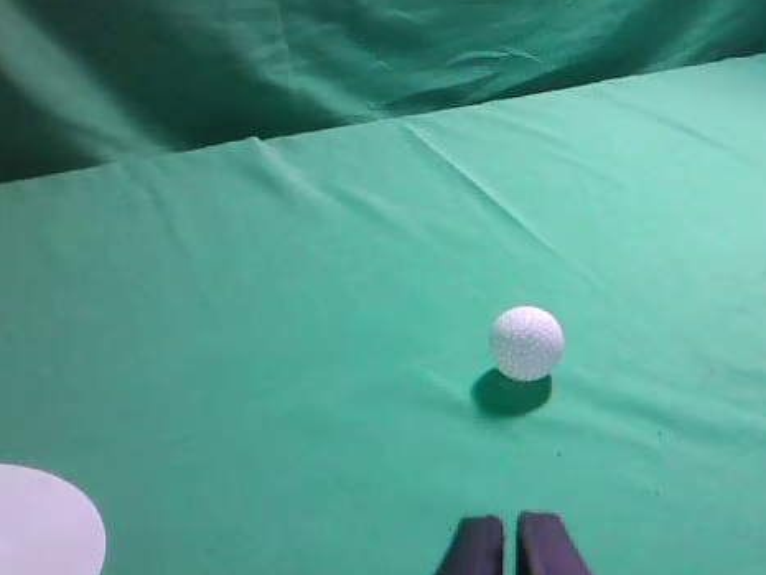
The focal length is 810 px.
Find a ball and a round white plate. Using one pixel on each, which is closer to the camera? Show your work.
Ball: at (526, 333), depth ≈ 41.3 cm
Round white plate: at (35, 526), depth ≈ 34.6 cm
Depths: 34.6 < 41.3
Closer to the camera: round white plate
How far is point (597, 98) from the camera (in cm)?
81.4
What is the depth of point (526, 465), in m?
0.385
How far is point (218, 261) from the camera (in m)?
0.537
